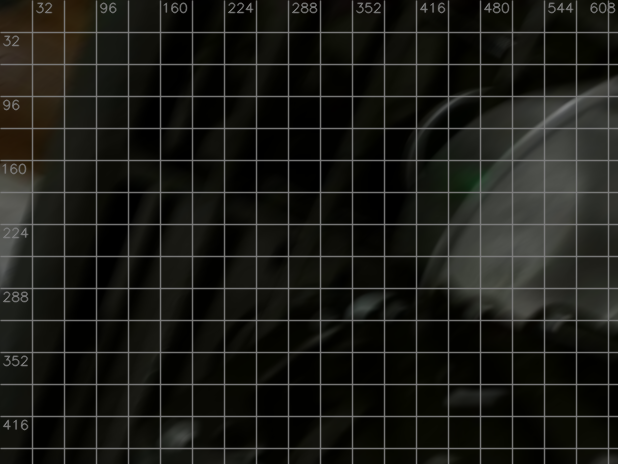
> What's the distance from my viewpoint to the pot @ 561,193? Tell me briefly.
21.0 centimeters or so.
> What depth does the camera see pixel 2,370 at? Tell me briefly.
24.8 centimeters, roughly.
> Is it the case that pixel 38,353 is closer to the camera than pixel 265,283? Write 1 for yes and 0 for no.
1
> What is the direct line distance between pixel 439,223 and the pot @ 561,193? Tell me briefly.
Somewhere around 9.6 centimeters.
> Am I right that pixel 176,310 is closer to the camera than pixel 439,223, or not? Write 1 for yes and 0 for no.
0
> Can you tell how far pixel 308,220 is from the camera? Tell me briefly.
Roughly 23.6 centimeters from the viewpoint.
